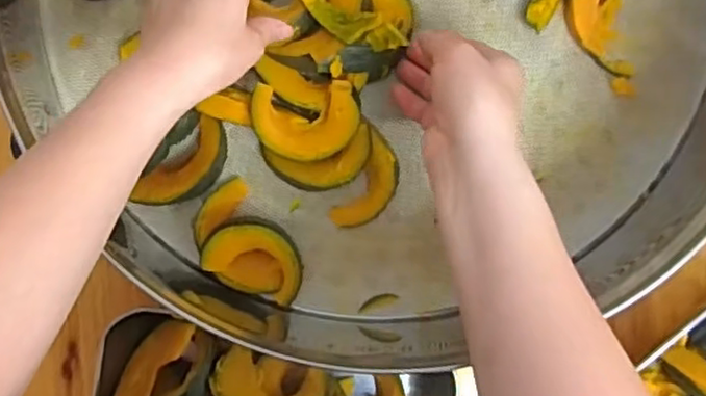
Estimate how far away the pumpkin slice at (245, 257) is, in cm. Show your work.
Endpoints: (200, 247), (302, 279)
True size ≈ 7.8 cm
Apparent size = √((302 - 200)² + (279 - 247)²) = 107 px
Focal length ≈ 680 px
Depth = focal length · true size / apparent size = 680 · 7.8 / 107 = 49.6 cm
